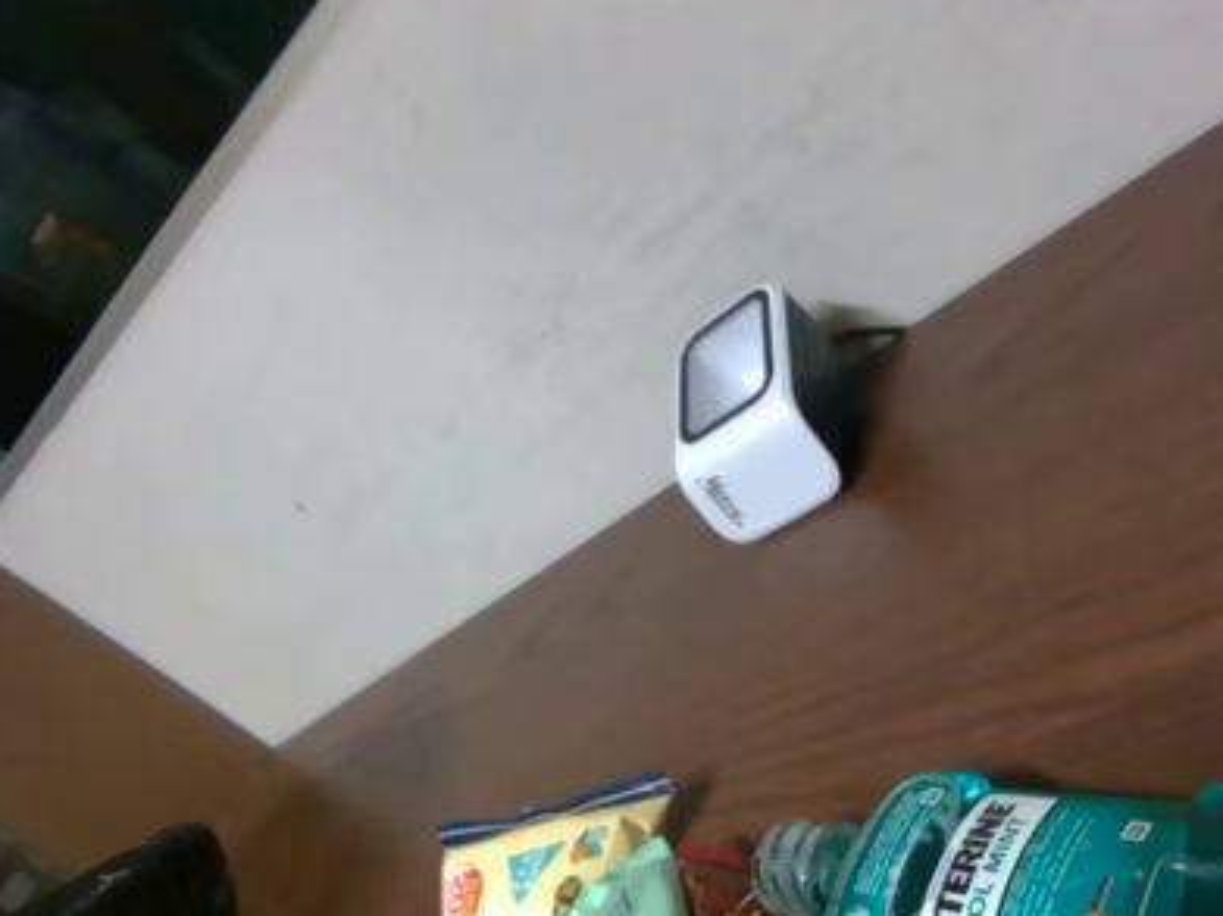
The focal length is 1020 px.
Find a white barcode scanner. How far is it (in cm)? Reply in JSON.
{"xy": [758, 420], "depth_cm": 52.2}
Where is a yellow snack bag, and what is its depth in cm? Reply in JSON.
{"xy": [533, 873], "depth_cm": 41.3}
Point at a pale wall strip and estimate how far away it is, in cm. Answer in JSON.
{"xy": [523, 254], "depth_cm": 64.4}
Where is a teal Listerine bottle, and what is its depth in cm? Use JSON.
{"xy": [1055, 908], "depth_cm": 23.2}
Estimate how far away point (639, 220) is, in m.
0.612
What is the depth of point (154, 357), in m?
0.763
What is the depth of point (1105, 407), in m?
0.416
